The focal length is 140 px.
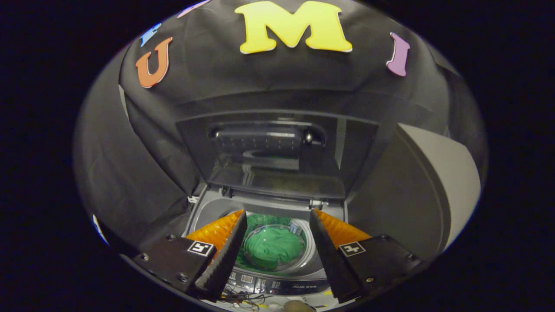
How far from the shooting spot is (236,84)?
0.415 meters

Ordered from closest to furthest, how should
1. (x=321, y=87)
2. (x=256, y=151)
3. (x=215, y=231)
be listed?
(x=215, y=231), (x=256, y=151), (x=321, y=87)

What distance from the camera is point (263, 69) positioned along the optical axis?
14.62 inches

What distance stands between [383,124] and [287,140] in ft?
1.829

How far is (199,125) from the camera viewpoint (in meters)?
0.208

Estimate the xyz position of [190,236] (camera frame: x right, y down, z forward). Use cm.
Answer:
(-7.1, 7.2, 7.4)

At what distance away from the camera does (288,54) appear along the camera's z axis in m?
0.324

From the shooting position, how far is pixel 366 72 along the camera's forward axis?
335 mm

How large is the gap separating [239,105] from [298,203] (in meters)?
0.434

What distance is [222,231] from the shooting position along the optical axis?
9.4 cm

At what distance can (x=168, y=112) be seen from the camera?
1.576 feet

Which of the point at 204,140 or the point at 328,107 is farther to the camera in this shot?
the point at 328,107

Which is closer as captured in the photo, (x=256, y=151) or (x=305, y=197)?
(x=256, y=151)

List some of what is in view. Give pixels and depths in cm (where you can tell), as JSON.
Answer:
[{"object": "small grey top-loading washing machine", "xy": [208, 208], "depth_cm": 30.8}, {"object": "green garment", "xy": [272, 249]}, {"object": "grey curved panel", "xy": [438, 182]}]

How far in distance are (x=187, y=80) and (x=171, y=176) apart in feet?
2.523

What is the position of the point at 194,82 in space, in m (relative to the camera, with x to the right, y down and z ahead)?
(-0.347, -0.340, 0.390)

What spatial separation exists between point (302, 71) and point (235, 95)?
0.849 ft

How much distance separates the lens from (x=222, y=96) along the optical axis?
0.450m
